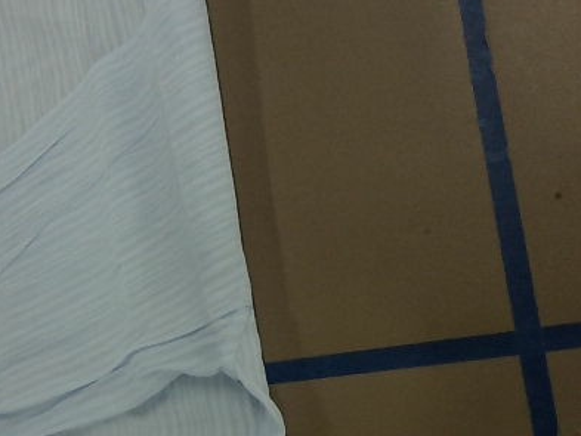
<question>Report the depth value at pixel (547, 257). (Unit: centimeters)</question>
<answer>28.0 cm.</answer>
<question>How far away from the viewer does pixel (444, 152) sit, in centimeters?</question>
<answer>30.0 cm.</answer>
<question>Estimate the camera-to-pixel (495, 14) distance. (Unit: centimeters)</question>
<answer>30.4 cm.</answer>
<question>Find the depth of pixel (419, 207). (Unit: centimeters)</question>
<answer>30.0 cm.</answer>
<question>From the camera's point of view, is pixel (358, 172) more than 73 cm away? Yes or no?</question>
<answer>No.</answer>
